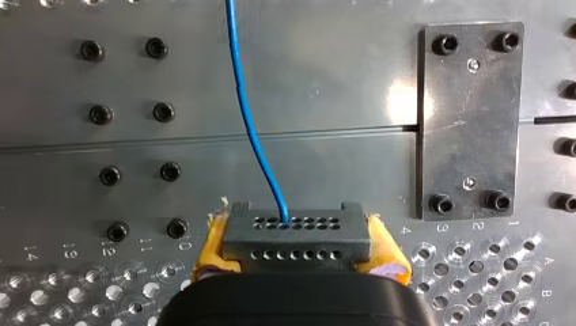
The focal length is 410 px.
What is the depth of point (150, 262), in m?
0.221
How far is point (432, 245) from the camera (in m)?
0.227
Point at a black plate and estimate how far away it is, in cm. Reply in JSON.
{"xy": [470, 122], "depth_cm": 21.0}
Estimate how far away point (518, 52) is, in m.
0.202
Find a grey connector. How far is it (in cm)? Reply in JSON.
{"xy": [296, 235], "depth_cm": 11.2}
